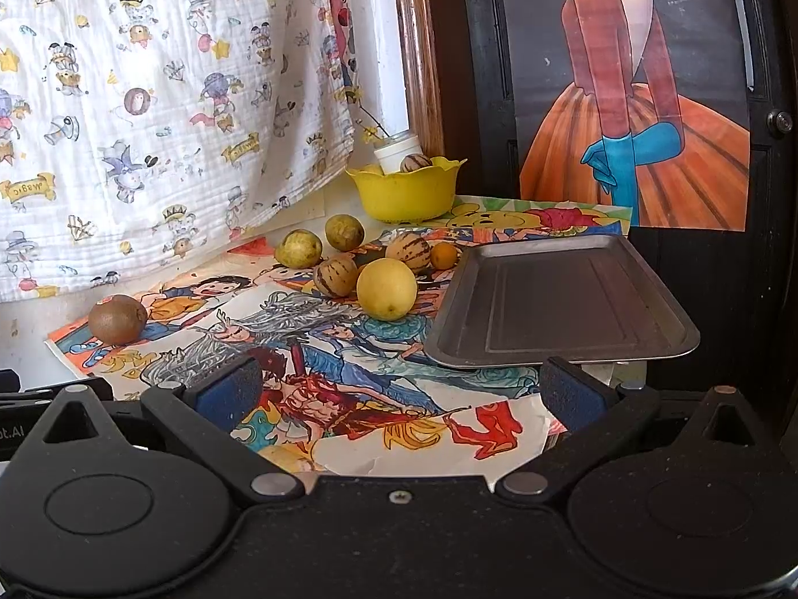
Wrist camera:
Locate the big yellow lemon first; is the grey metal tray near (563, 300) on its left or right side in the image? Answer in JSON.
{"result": "right"}
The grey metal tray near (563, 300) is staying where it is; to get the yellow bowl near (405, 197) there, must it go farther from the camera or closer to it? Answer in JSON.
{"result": "closer"}
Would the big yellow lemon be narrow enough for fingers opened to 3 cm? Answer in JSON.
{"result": false}
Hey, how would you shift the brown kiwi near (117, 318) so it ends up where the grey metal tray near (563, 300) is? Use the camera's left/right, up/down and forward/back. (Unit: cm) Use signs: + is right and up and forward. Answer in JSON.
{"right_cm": 42.0, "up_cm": 1.9, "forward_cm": 3.3}
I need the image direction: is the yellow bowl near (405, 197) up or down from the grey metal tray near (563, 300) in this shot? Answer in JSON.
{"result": "up"}
